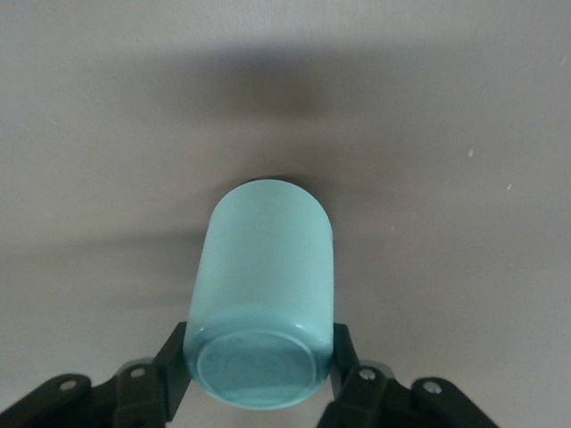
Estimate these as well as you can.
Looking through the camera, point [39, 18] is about one hundred fifty-four millimetres away.
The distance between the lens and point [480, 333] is two hundred forty millimetres.
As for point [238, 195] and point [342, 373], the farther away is point [238, 195].
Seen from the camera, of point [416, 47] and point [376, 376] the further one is point [416, 47].
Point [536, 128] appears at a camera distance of one hundred seventy-four millimetres.
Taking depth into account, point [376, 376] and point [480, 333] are one hundred sixty-nine millimetres apart.
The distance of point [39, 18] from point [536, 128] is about two hundred forty-three millimetres.
